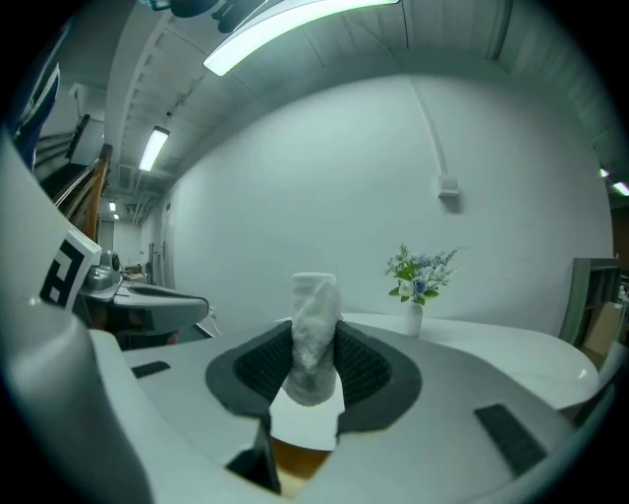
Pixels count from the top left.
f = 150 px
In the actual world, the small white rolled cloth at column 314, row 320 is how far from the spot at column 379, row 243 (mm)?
639 mm

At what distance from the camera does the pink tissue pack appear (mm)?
can't see any pink tissue pack

